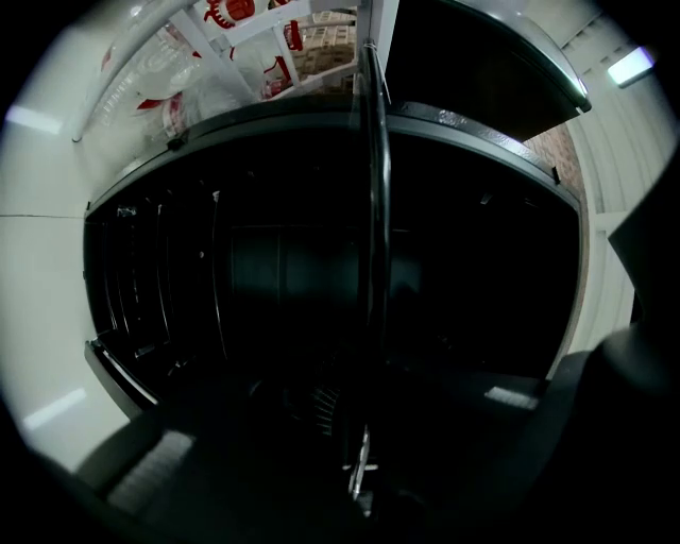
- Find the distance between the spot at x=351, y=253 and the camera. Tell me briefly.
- About 39.5 centimeters.
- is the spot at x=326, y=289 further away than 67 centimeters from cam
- no
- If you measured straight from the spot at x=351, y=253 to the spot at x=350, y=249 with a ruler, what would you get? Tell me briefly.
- Estimated: 1.1 centimeters.
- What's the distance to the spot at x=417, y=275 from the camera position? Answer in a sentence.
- The depth is 40.2 centimeters.
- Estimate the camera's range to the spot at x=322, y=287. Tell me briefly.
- Somewhere near 39.9 centimeters.
